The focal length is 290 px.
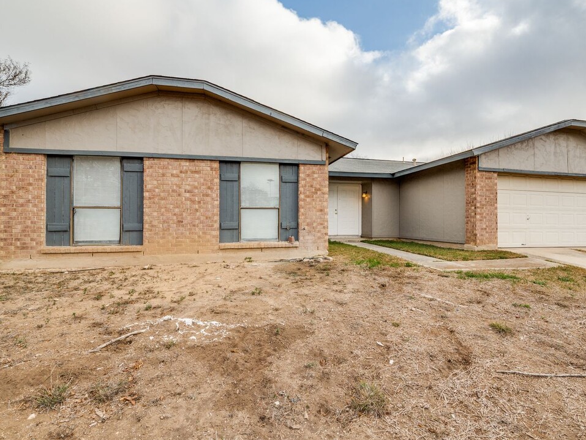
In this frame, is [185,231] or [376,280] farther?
[185,231]

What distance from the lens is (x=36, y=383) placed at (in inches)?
91.0

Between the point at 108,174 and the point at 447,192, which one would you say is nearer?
the point at 108,174

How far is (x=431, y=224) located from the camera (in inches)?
436

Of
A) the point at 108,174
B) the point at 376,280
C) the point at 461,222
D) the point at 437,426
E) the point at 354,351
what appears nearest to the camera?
the point at 437,426

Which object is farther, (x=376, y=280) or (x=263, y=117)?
(x=263, y=117)

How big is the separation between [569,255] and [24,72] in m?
20.3

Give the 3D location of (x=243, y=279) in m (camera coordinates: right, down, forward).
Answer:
(-0.94, 1.14, 5.65)

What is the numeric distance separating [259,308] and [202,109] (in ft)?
17.3

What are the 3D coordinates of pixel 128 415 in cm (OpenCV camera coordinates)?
(-108, 129, 196)

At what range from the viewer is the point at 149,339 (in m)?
3.07

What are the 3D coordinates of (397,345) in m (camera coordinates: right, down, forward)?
(1.07, 1.28, 2.94)

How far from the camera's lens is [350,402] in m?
2.10

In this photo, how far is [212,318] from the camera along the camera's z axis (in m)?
3.61

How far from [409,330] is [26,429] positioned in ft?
10.9

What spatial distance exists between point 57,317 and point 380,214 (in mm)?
11582

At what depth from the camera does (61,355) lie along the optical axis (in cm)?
274

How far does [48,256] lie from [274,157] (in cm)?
547

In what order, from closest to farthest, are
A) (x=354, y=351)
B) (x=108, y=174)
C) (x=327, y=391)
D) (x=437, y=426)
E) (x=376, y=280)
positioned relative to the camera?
(x=437, y=426) < (x=327, y=391) < (x=354, y=351) < (x=376, y=280) < (x=108, y=174)

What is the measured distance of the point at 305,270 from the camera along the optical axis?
644cm

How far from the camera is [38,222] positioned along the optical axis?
21.2 feet

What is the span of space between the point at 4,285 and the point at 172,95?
4961 mm

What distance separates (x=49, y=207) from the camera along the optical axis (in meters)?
6.58
